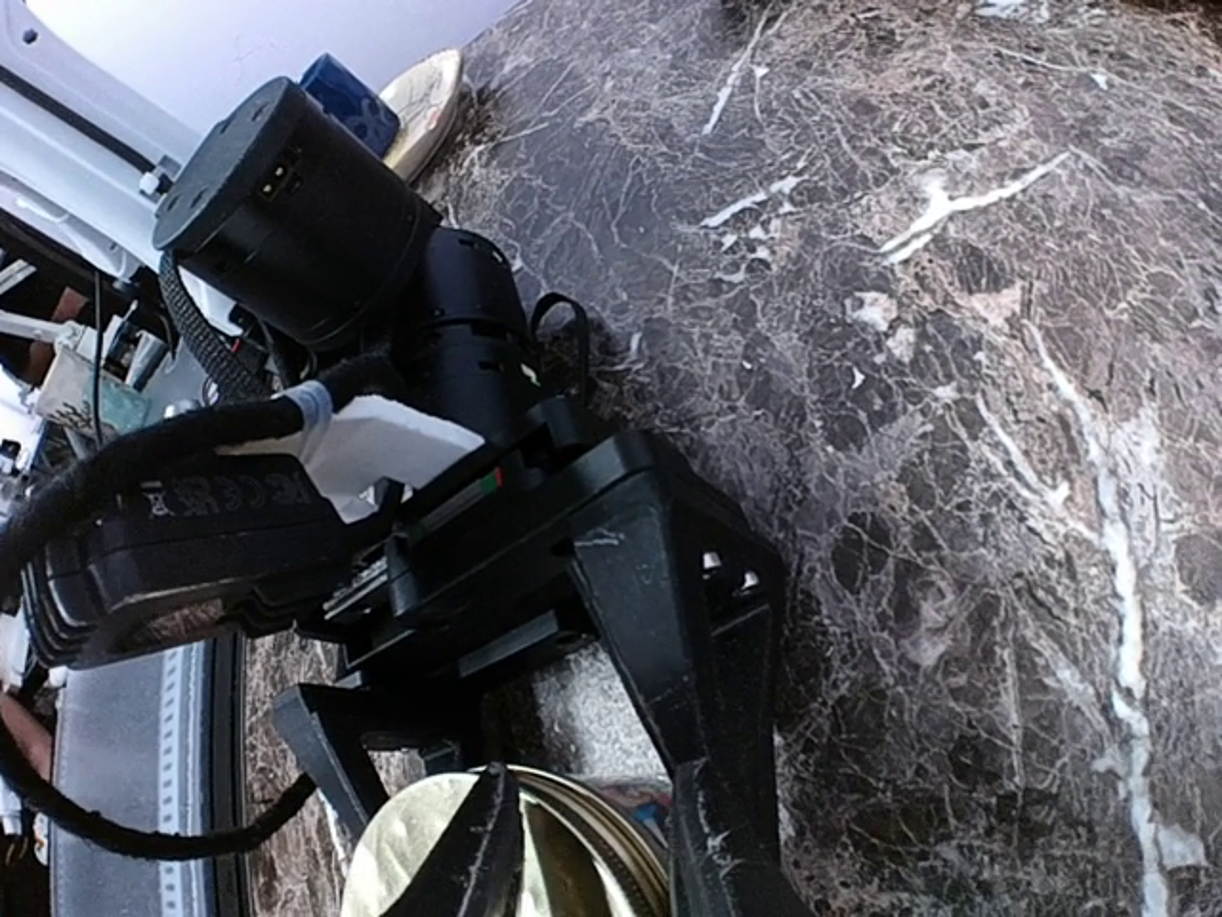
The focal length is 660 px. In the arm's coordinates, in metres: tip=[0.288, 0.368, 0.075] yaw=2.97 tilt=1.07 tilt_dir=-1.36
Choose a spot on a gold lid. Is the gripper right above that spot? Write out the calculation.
Gold lid: pixel (579, 874)
Spot straight below the gripper: (622, 791)
Gap right in the picture ≈ -0.002 m
Gap up in the picture ≈ -0.013 m
Picture right, in the arm's axes = (cos(yaw), sin(yaw)) = (cos(2.97), sin(2.97)) = (-0.985, 0.171)
Picture up, in the arm's axes = (-sin(yaw), cos(yaw)) = (-0.171, -0.985)
Move = gap right · picture right + gap up · picture up = -0.002 · (-0.985, 0.171) + (-0.013) · (-0.171, -0.985) = (0.004, 0.012) m
New position = tip + move = (0.288, 0.368) + (0.004, 0.012) = (0.292, 0.380) m
Distance to move = √(0.004² + 0.012²) = 0.013 m
Lined up (within 0.02 m)? 0.013 < 0.02, so yes
